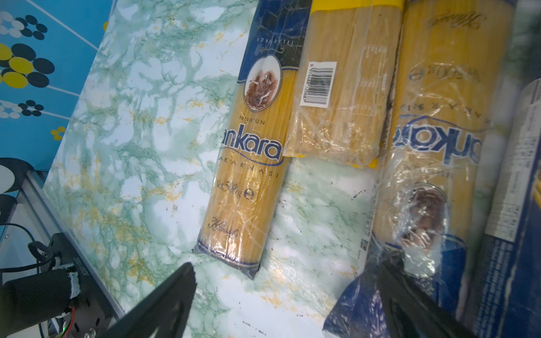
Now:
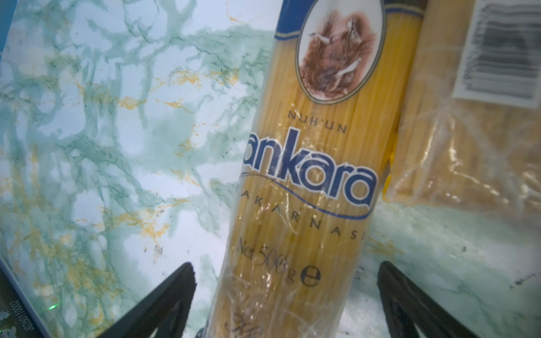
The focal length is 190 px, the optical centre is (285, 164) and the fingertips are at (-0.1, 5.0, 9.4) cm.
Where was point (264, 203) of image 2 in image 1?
[228, 160]
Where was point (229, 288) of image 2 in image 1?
[211, 206]
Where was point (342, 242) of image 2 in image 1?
[265, 177]
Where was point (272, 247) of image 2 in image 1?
[231, 181]
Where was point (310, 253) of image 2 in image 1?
[248, 182]
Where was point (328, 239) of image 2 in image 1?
[257, 175]
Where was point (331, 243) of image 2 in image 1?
[259, 177]
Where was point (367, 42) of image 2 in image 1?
[273, 83]
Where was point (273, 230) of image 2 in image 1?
[232, 173]
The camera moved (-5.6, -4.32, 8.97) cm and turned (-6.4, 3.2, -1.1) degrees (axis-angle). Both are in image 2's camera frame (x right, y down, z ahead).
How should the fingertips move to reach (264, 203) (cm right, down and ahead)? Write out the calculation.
Same point in image 1: (228, 160)
Lens distortion: small
Without the rotation = (228, 160) rotated by (6.4, -3.2, 1.1) degrees = (216, 137)
Disparity in y = 137 − 203 = -66 px
Pixels from centre = 137 − 164 = -27 px
Depth = (focal length × move down − pixels from centre × move ahead) / disparity = (190 × (-4.32) − (-27) × 8.97) / (-66) = (-820.8 − (-242.19)) / (-66) = -578.61 / (-66) = 8.8 cm
Right of the camera = (x − centre x) × depth / focal length = (264 − 285) × 8.8 / 190 = -1.0 cm
Down from the camera = (y − centre y) × depth / focal length = (203 − 164) × 8.8 / 190 = 1.8 cm
Offset = (right, down, depth) − fingertips = (-1.0, 1.8, 8.8) − (-0.1, 5.0, 9.4) = (-0.9, -3.2, -0.6) cm
Between the fingers? no
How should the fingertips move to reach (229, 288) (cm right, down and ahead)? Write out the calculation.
Same point in image 1: (211, 206)
Lens distortion: small
Without the rotation = (211, 206) rotated by (6.4, -3.2, 1.1) degrees = (199, 183)
Disparity in y = 183 − 288 = -105 px
Pixels from centre = 183 − 164 = 19 px
Depth = (focal length × move down − pixels from centre × move ahead) / disparity = (190 × (-4.32) − 19 × 8.97) / (-105) = (-820.8 − 170.43) / (-105) = -991.23 / (-105) = 9.4 cm
Right of the camera ≈ -2.8 cm
Down from the camera ≈ 5.9 cm
Offset = (right, down, depth) − fingertips = (-2.8, 5.9, 9.4) − (-0.1, 5.0, 9.4) = (-2.7, 0.9, 0.0) cm
Between the fingers? maybe
